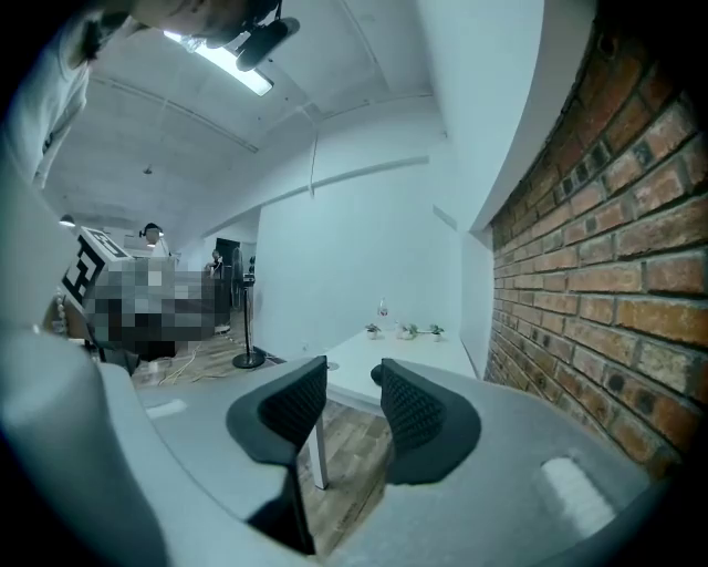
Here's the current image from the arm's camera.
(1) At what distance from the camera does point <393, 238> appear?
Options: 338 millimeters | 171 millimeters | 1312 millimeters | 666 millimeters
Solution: 1312 millimeters
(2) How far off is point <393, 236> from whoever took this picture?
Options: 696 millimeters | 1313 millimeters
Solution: 1313 millimeters
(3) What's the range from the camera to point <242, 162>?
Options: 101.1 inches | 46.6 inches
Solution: 101.1 inches
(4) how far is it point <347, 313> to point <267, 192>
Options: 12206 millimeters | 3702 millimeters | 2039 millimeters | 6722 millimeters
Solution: 2039 millimeters
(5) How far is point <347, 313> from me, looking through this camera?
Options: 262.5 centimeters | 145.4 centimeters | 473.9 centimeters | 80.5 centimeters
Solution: 145.4 centimeters
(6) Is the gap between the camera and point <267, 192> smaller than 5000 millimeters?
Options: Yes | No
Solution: Yes
